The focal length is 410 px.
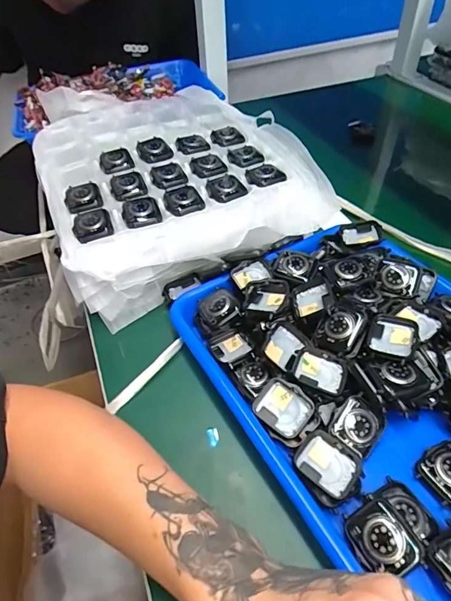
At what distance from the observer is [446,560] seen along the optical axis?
24.7cm

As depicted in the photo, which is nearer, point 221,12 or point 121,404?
point 121,404

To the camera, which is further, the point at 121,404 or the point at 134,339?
the point at 134,339

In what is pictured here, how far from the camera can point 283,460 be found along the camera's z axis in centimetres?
29.7

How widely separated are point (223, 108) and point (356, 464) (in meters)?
0.490

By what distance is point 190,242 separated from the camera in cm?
40.6

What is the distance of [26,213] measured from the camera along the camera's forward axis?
2.785 feet

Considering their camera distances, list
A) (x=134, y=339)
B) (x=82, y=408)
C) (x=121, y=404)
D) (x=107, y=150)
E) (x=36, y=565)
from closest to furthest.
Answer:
(x=82, y=408) → (x=121, y=404) → (x=134, y=339) → (x=107, y=150) → (x=36, y=565)

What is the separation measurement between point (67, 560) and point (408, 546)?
79.7cm

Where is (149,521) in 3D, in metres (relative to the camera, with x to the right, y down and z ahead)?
(-0.042, 0.123, 0.227)

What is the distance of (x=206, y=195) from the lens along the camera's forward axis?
1.462ft

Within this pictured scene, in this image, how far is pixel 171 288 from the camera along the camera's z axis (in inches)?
17.67

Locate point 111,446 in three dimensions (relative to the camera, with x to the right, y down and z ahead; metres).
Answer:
(-0.077, 0.099, 0.275)

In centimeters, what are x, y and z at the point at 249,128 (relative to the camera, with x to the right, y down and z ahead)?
(3.1, -22.6, 53.1)

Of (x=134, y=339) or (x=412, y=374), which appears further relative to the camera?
(x=134, y=339)

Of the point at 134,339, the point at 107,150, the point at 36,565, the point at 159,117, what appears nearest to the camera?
the point at 134,339

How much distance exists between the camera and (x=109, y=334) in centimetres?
41.3

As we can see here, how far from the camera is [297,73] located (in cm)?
137.0

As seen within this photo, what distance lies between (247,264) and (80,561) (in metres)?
0.751

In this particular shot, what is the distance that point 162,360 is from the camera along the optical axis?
0.374 metres

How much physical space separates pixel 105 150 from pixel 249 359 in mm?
340

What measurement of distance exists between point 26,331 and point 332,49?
140.1cm

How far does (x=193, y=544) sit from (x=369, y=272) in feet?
0.927
